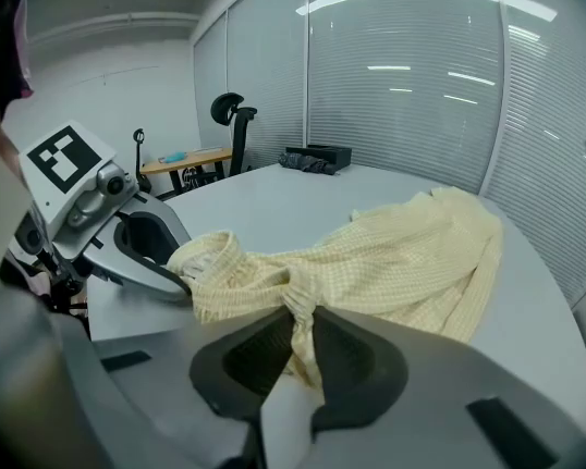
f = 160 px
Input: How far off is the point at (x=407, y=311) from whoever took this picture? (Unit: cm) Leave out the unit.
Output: 13.7
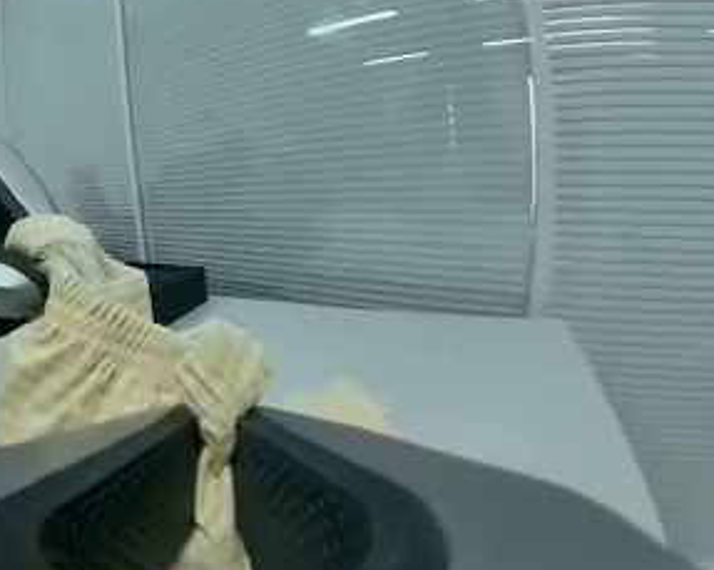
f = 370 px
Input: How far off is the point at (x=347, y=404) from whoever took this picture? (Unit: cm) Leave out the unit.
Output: 44.8
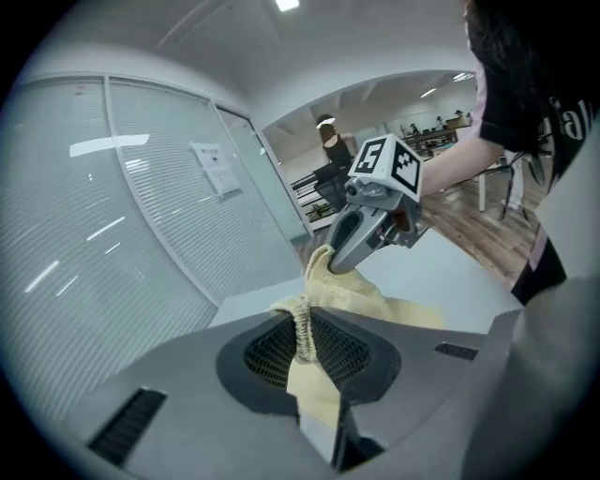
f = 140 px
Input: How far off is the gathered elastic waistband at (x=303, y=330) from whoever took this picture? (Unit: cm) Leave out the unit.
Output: 9.2
